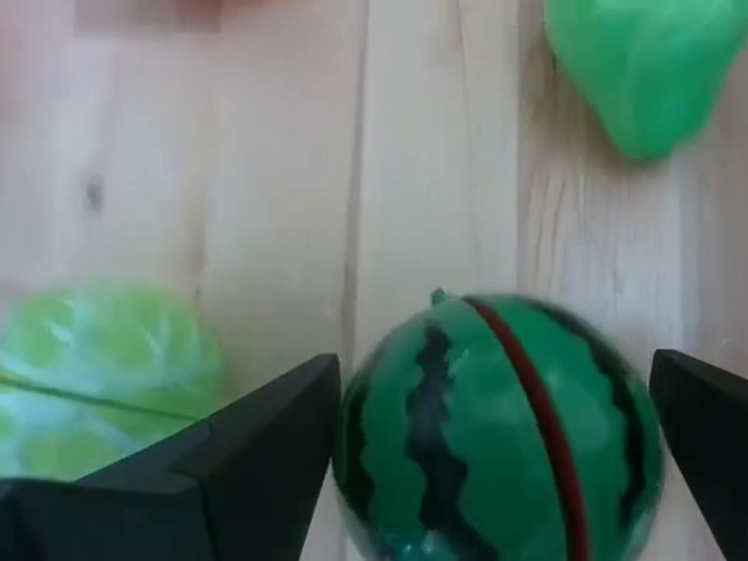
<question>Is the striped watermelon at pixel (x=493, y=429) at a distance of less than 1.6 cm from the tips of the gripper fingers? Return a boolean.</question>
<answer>False</answer>
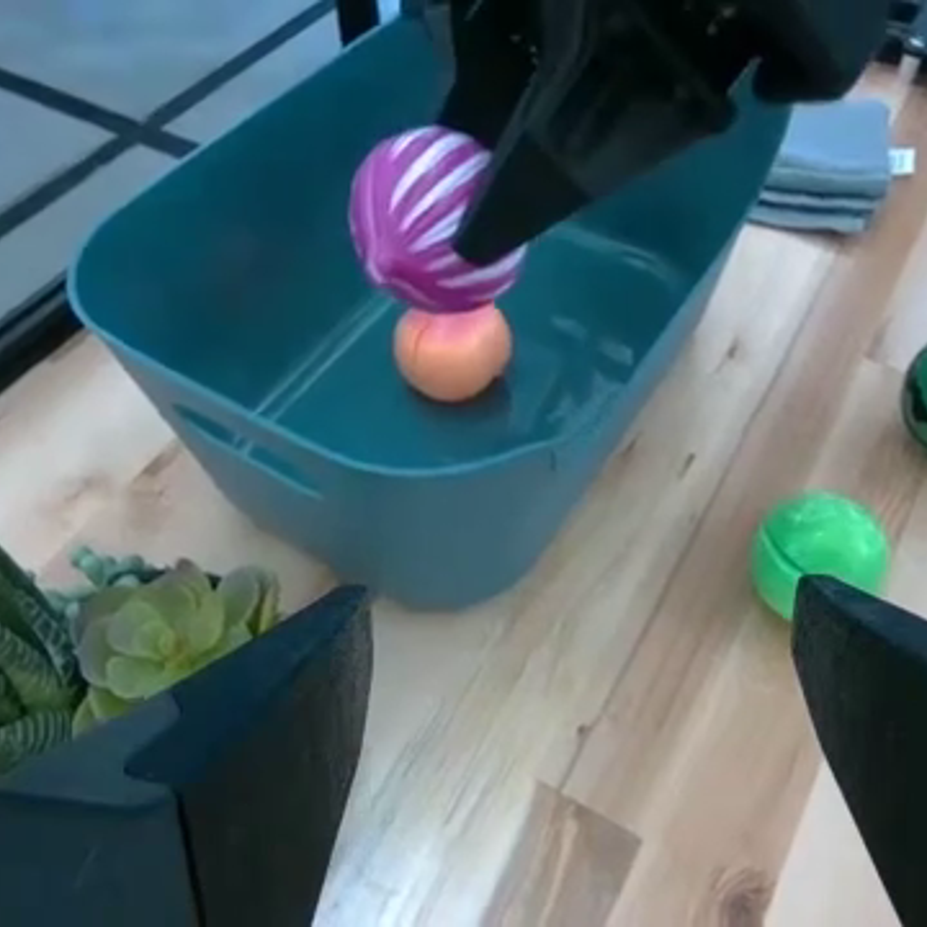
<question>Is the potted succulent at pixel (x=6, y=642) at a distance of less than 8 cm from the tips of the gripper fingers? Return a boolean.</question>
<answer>False</answer>
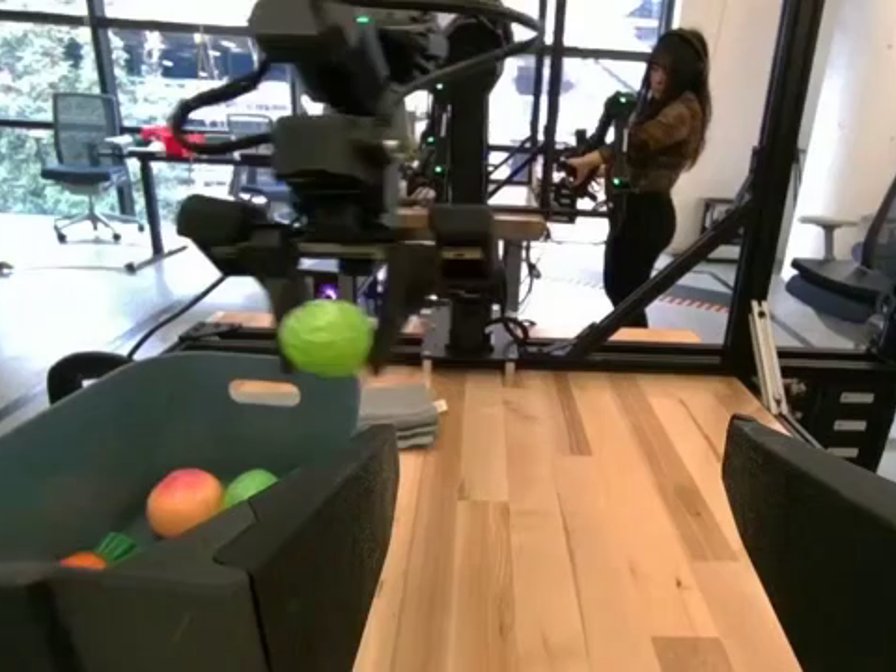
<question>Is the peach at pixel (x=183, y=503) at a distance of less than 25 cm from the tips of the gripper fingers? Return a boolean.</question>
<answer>False</answer>
